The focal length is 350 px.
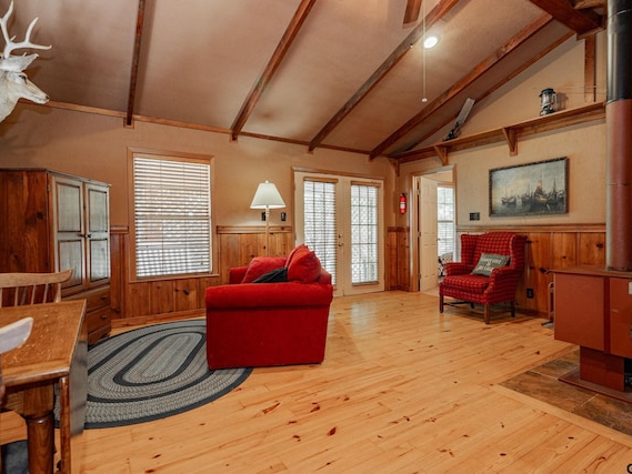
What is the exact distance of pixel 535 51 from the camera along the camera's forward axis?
443 cm

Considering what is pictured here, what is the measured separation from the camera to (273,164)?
540cm

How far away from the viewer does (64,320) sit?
1.46 metres

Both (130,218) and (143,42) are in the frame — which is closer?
(143,42)

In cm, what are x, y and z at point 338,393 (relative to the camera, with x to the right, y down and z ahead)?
(16, 109, 244)

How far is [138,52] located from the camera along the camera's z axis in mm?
3381

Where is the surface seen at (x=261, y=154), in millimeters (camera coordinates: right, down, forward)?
(-813, -1234, 5320)

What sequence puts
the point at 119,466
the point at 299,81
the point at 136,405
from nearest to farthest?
the point at 119,466 < the point at 136,405 < the point at 299,81

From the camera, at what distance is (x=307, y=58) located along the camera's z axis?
156 inches

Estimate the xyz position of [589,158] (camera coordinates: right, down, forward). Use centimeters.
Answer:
(317, -92, 400)

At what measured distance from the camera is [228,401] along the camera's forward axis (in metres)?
2.38

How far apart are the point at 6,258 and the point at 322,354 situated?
2763mm

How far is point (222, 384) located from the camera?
8.63ft

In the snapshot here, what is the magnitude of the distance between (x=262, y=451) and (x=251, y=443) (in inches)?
3.9

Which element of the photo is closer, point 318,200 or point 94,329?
point 94,329

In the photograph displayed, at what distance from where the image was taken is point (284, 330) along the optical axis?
9.42 ft

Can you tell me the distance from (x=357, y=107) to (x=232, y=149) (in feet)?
6.14

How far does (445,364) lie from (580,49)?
13.4 feet

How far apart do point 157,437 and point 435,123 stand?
18.3 ft

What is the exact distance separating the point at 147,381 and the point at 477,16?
15.3ft

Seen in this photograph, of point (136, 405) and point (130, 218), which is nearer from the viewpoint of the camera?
point (136, 405)

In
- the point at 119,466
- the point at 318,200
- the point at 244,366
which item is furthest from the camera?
the point at 318,200

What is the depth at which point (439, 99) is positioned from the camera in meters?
5.04
